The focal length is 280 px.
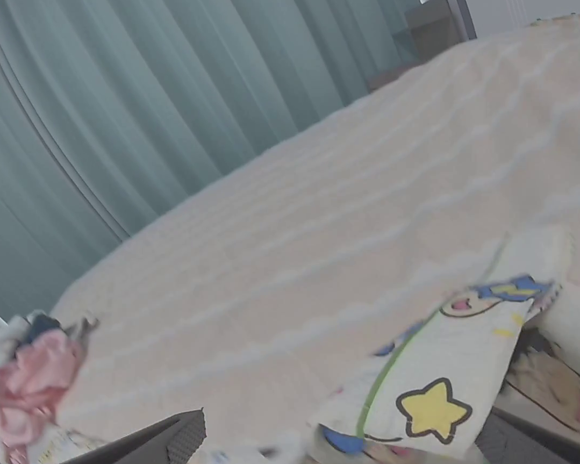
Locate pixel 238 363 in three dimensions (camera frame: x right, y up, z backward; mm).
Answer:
(-42, -102, -204)

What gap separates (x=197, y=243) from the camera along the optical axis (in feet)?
1.673

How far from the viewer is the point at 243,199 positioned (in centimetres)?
57.4

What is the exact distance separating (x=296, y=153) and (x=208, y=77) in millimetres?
702

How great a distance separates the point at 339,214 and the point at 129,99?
47.80 inches

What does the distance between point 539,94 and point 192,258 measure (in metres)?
0.524

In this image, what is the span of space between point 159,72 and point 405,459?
4.453 feet

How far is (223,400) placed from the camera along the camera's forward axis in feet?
0.590

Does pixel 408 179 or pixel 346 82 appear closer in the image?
pixel 408 179

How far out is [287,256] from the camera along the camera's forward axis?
0.974ft

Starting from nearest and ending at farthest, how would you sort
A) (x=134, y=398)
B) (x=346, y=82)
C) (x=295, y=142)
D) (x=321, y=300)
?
(x=321, y=300) < (x=134, y=398) < (x=295, y=142) < (x=346, y=82)

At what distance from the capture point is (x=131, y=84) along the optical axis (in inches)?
41.50

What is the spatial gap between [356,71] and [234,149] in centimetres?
63.4

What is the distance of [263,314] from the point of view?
23.7 centimetres

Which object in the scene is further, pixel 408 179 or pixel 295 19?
pixel 295 19

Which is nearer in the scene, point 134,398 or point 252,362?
point 252,362

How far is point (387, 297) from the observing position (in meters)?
0.177

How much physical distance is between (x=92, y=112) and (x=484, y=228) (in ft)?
4.860

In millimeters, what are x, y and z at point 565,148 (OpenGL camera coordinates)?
(221, 79, -160)

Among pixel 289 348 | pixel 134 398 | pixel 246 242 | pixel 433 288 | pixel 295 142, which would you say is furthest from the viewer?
pixel 295 142

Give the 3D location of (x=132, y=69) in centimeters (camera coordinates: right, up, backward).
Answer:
(-66.3, 68.5, -102.6)

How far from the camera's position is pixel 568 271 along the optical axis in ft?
0.356

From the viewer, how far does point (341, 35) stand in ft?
3.476
